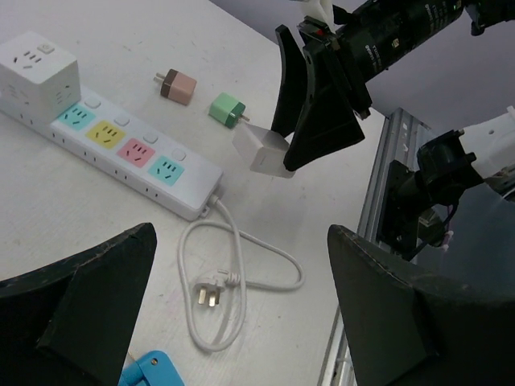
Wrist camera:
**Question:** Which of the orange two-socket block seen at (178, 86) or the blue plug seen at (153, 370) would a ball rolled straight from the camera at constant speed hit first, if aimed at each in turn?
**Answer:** The blue plug

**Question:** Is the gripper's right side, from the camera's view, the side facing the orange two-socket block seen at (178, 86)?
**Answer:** No

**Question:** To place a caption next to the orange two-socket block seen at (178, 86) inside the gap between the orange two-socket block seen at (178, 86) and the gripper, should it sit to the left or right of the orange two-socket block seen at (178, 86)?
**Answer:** Right

